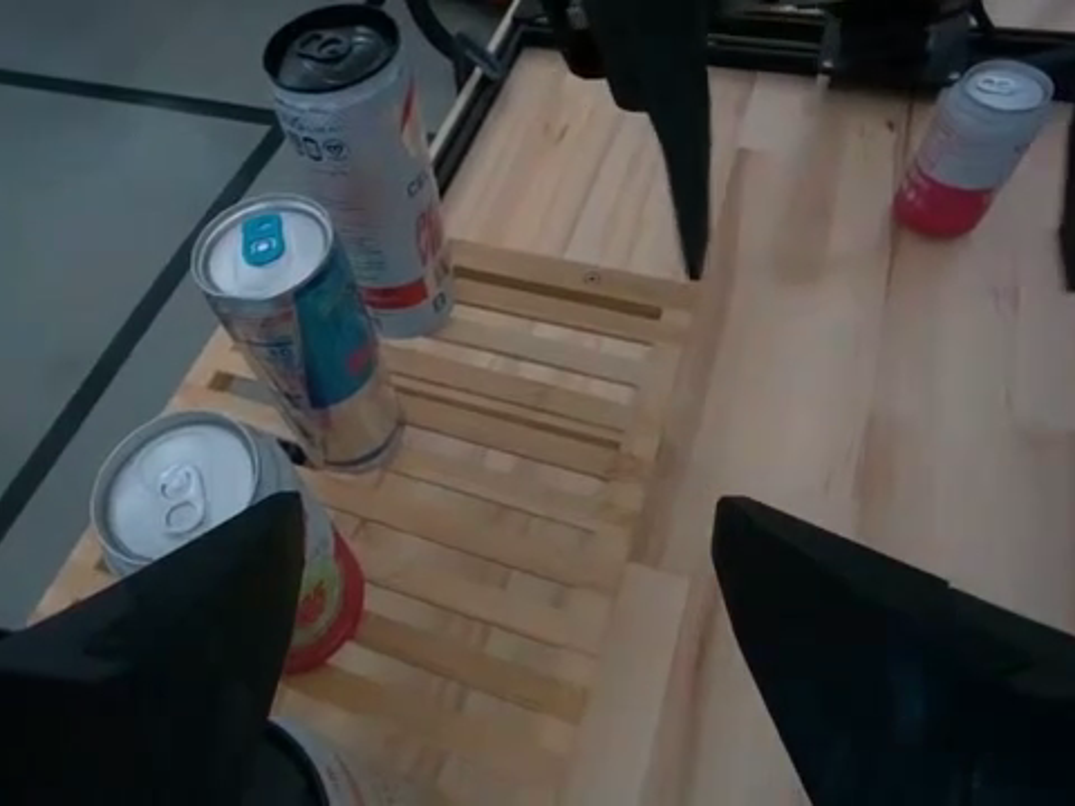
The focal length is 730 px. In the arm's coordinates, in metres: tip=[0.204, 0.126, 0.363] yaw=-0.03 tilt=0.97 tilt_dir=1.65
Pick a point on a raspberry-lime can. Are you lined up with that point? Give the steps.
Raspberry-lime can: at (195, 466)
Where the gripper would land, going straight down: (577, 760)
Offset right in the picture ~ -0.107 m
Offset up in the picture ~ 0.067 m
Picture right, in the arm's axes = (cos(yaw), sin(yaw)) = (cos(-0.03), sin(-0.03)) = (1.000, -0.030)
Picture up, in the arm's axes = (-sin(yaw), cos(yaw)) = (0.030, 1.000)
Move = offset right * picture right + offset up * picture up = -0.107 * (1.000, -0.030) + 0.067 * (0.030, 1.000) = (-0.105, 0.070) m
New position = tip + move = (0.204, 0.126) + (-0.105, 0.070) = (0.099, 0.196) m
Length of the move = sqrt((-0.105)**2 + 0.070**2) = 0.126 m
Lined up (within 0.02 m)? 0.126 >= 0.02, so no
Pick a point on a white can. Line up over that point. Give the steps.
White can: at (346, 86)
Where the gripper would land, going straight down: (577, 760)
Offset right in the picture ~ -0.059 m
Offset up in the picture ~ 0.197 m
Picture right, in the arm's axes = (cos(yaw), sin(yaw)) = (cos(-0.03), sin(-0.03)) = (1.000, -0.030)
Picture up, in the arm's axes = (-sin(yaw), cos(yaw)) = (0.030, 1.000)
Move = offset right * picture right + offset up * picture up = -0.059 * (1.000, -0.030) + 0.197 * (0.030, 1.000) = (-0.053, 0.199) m
New position = tip + move = (0.204, 0.126) + (-0.053, 0.199) = (0.151, 0.325) m
Length of the move = sqrt((-0.053)**2 + 0.199**2) = 0.206 m
Already lined up (within 0.02 m)? 0.206 >= 0.02, so no
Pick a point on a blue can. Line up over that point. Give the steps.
Blue can: at (269, 258)
Where the gripper would land, going straight down: (577, 760)
Offset right in the picture ~ -0.087 m
Offset up in the picture ~ 0.138 m
Picture right, in the arm's axes = (cos(yaw), sin(yaw)) = (cos(-0.03), sin(-0.03)) = (1.000, -0.030)
Picture up, in the arm's axes = (-sin(yaw), cos(yaw)) = (0.030, 1.000)
Move = offset right * picture right + offset up * picture up = -0.087 * (1.000, -0.030) + 0.138 * (0.030, 1.000) = (-0.083, 0.141) m
New position = tip + move = (0.204, 0.126) + (-0.083, 0.141) = (0.121, 0.267) m
Length of the move = sqrt((-0.083)**2 + 0.141**2) = 0.164 m
Already lined up (within 0.02 m)? 0.164 >= 0.02, so no
